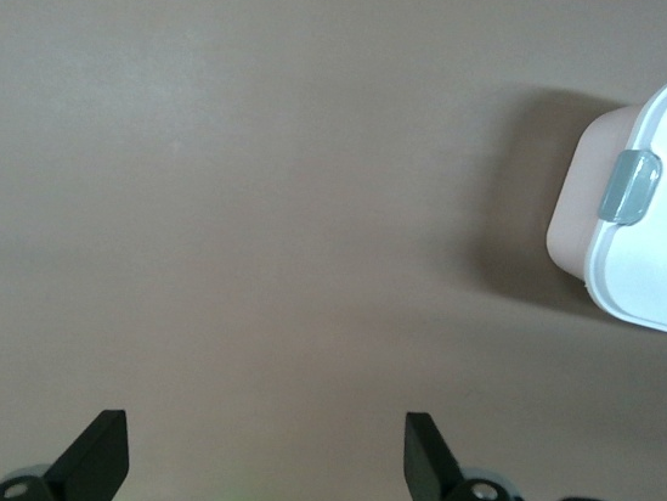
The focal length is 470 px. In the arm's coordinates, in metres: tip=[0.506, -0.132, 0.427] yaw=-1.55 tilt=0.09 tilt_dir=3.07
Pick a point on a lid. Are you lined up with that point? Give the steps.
Lid: at (633, 259)
Spot straight below the gripper: (290, 248)
Gap right in the picture ~ 0.323 m
Gap up in the picture ~ 0.005 m, after correcting for the viewing angle (in raw pixels, the point is below the landing spot)
Picture right, in the arm's axes = (cos(yaw), sin(yaw)) = (cos(-1.55), sin(-1.55)) = (0.021, -1.000)
Picture up, in the arm's axes = (-sin(yaw), cos(yaw)) = (1.000, 0.021)
Move = gap right * picture right + gap up * picture up = 0.323 * (0.021, -1.000) + 0.005 * (1.000, 0.021) = (0.012, -0.323) m
New position = tip + move = (0.506, -0.132) + (0.012, -0.323) = (0.518, -0.455) m
Length of the move = sqrt(0.012**2 + (-0.323)**2) = 0.323 m
Lined up (within 0.02 m)? 0.323 >= 0.02, so no
